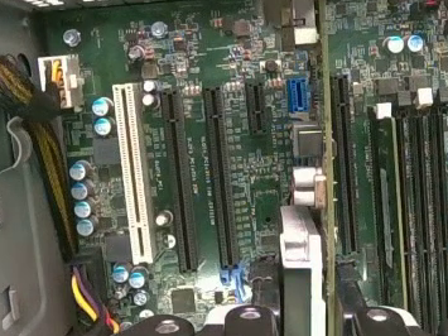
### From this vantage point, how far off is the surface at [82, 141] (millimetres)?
The surface at [82, 141] sits about 250 millimetres away.

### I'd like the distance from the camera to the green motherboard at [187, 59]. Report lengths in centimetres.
24.3 centimetres, roughly.

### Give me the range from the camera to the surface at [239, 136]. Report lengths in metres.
The camera is 0.248 metres from the surface at [239, 136].

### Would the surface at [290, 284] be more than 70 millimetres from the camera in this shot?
Yep.

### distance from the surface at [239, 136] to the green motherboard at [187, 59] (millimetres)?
It comes to 45 millimetres.

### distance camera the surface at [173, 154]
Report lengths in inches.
Its depth is about 9.5 inches.

